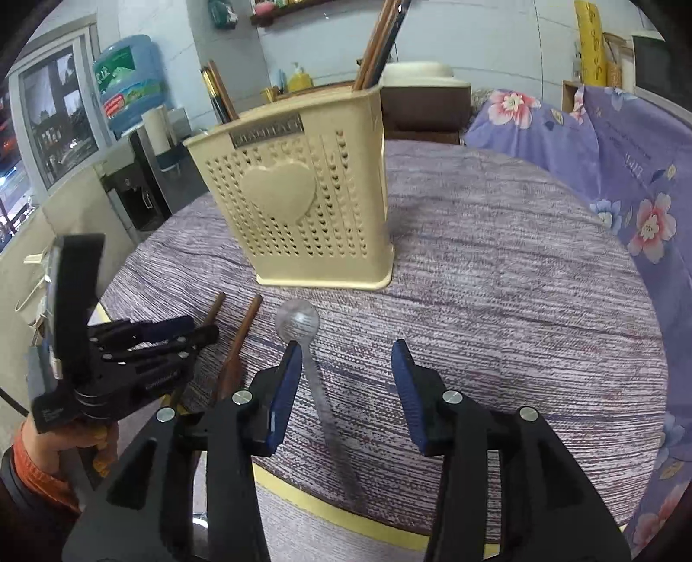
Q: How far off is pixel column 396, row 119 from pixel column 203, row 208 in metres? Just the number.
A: 0.505
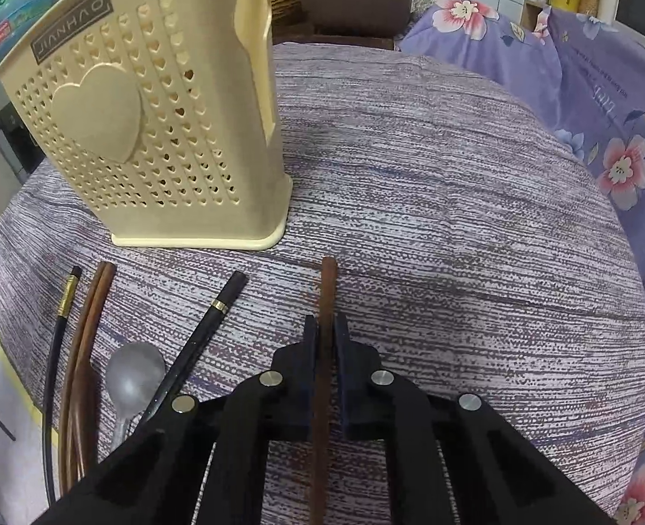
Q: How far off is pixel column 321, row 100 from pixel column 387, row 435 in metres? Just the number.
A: 0.281
